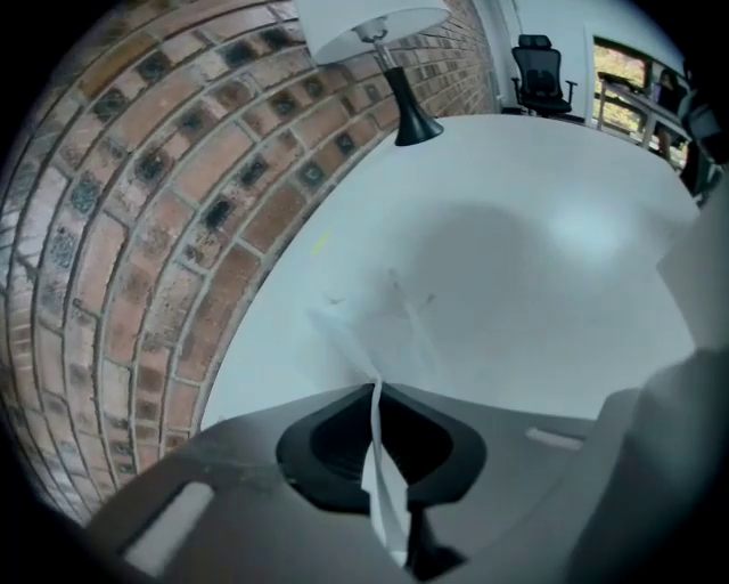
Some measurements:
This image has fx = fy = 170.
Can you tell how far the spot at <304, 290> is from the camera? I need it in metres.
About 0.189 m.
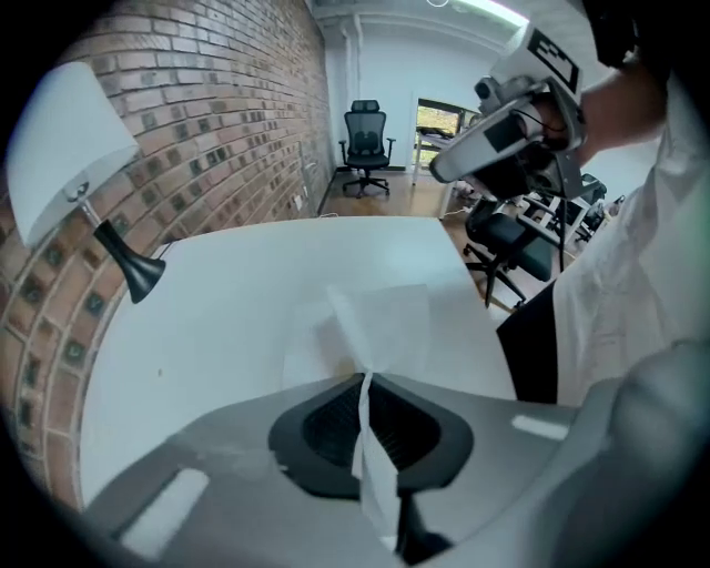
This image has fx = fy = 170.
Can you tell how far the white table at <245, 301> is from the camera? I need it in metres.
About 0.150 m.
